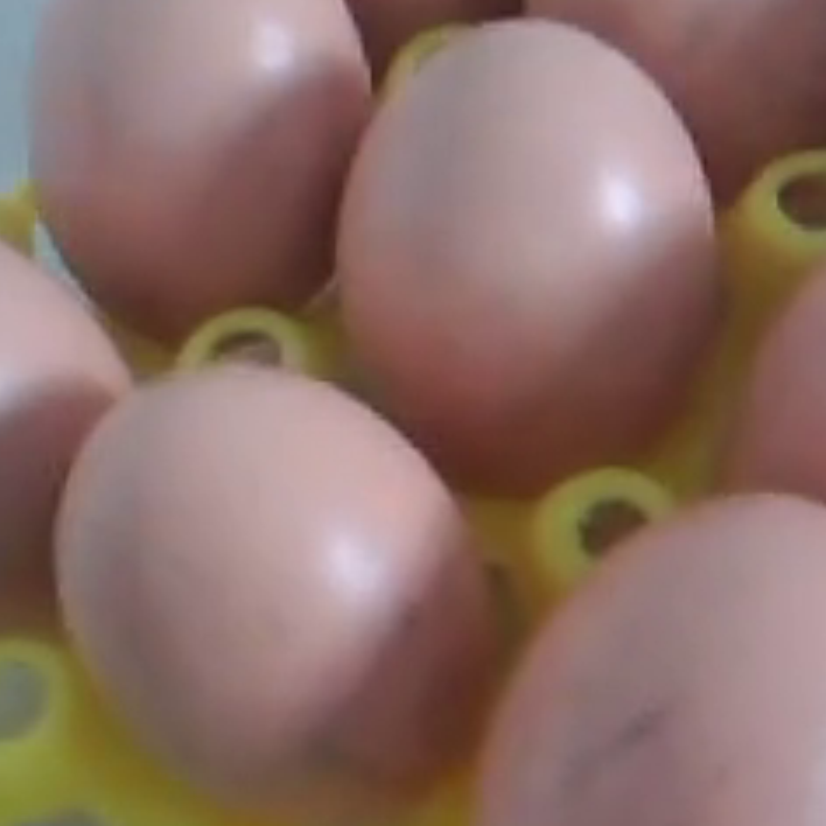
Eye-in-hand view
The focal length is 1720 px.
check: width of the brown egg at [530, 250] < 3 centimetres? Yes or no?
No.
